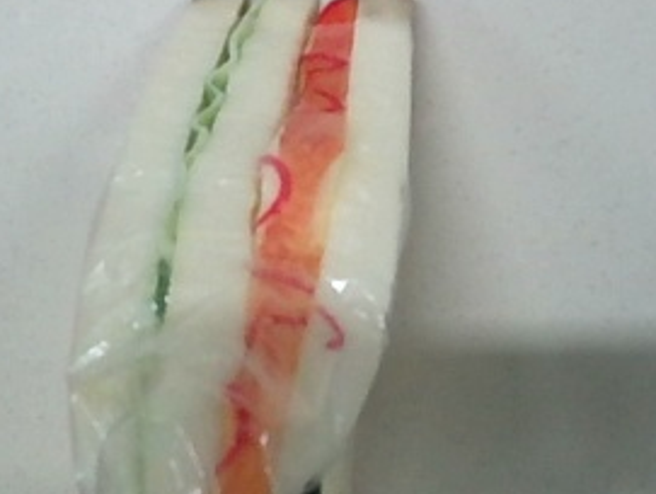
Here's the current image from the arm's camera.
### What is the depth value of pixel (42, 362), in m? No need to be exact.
0.21 meters

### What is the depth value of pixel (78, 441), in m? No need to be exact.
0.13 meters

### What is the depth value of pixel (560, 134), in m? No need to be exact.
0.20 meters

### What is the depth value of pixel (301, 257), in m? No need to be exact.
0.14 meters

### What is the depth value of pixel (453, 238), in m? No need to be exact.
0.20 meters

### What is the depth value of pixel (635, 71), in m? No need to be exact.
0.20 meters

